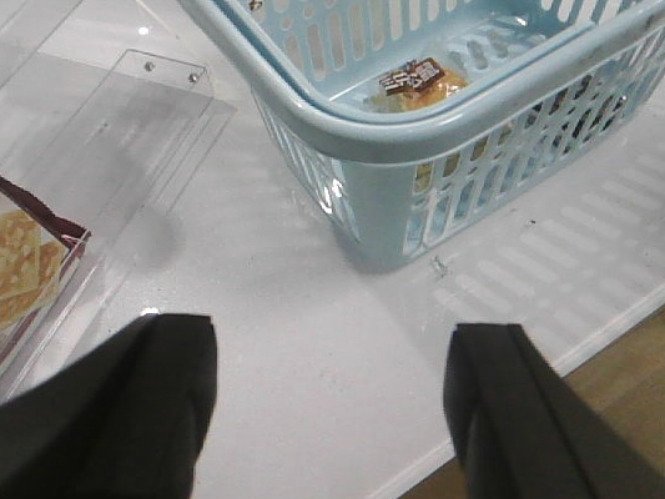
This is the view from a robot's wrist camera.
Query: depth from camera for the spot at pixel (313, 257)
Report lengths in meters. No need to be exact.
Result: Approximately 0.44 m.
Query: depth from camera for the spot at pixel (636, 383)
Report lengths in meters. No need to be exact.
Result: Approximately 1.19 m.
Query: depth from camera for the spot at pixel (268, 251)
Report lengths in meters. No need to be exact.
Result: Approximately 0.45 m.
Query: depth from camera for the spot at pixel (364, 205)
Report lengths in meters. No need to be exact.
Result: Approximately 0.34 m.
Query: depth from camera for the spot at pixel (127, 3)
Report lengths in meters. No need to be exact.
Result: Approximately 0.61 m.
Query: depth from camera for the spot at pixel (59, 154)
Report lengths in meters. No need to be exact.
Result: Approximately 0.51 m.
